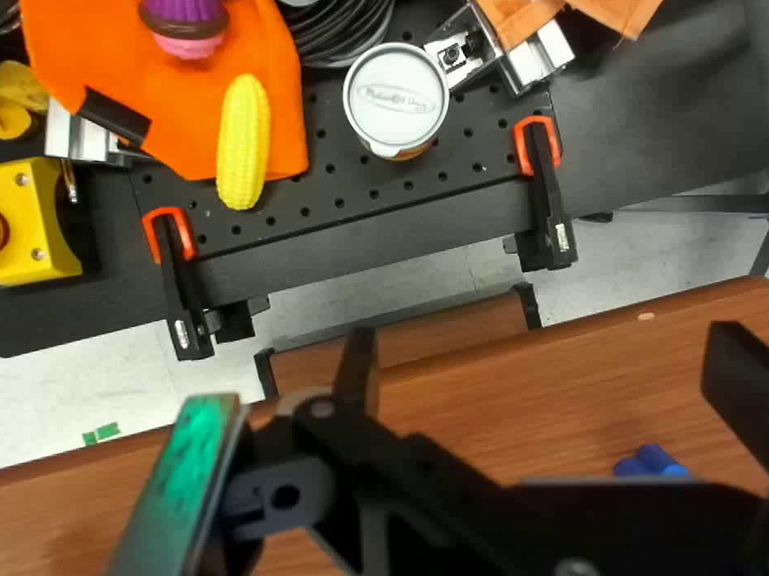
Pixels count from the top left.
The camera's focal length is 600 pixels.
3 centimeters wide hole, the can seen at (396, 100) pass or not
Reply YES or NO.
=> NO
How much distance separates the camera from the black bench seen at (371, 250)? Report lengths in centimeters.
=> 44.5
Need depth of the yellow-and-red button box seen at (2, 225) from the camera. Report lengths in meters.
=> 0.394
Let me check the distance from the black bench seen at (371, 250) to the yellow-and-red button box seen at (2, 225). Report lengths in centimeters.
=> 24.3
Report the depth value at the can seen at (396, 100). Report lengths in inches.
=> 15.0
